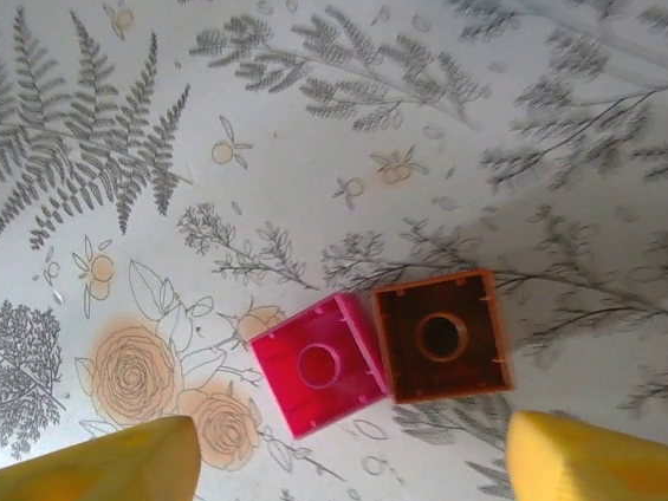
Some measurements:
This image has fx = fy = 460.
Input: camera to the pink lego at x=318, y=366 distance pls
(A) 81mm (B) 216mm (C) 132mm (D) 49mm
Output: (C) 132mm
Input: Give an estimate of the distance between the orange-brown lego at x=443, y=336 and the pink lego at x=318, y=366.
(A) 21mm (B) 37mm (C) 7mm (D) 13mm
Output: (B) 37mm
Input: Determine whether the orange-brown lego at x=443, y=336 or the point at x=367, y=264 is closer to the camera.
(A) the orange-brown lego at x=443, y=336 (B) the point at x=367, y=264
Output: (A) the orange-brown lego at x=443, y=336
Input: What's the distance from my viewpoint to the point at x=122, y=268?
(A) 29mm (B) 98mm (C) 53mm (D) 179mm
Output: (D) 179mm
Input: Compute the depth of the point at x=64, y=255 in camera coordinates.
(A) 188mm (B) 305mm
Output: (A) 188mm
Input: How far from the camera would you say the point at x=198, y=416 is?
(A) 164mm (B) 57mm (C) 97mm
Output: (A) 164mm
